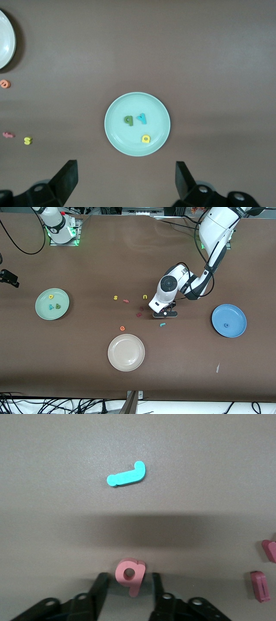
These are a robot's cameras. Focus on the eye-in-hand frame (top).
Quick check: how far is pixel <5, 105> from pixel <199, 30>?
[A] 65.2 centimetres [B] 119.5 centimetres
A
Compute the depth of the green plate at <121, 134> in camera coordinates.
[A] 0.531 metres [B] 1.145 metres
A
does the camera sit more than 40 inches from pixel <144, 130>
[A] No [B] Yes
A
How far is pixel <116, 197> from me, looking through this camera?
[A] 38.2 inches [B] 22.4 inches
B
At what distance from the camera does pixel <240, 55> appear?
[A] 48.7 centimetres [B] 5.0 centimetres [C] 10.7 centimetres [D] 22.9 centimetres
A
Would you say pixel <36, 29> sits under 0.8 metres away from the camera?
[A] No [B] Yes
B
